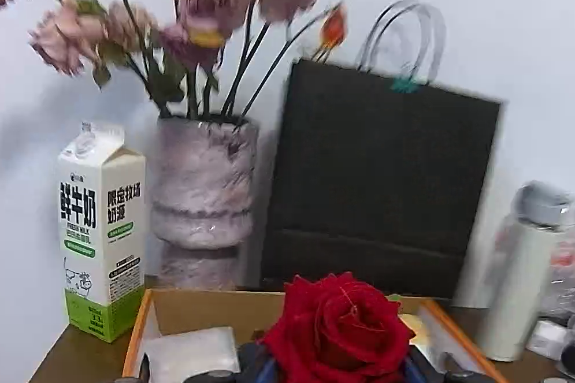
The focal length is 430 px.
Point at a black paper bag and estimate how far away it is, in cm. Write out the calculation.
Position in the image: (381, 185)
Endpoints: (273, 172), (479, 206)
Apparent size = sqrt((479 - 273)**2 + (206 - 172)**2) = 209 px
Physical size ~ 24.6 cm
Distance from the camera = focal length * physical size / apparent size = 430 * 24.6 / 209 = 50.6 cm
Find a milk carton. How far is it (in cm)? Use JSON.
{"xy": [101, 231], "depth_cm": 37.2}
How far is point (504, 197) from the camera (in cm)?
63.3
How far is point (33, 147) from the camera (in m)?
0.52
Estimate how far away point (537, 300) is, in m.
0.51
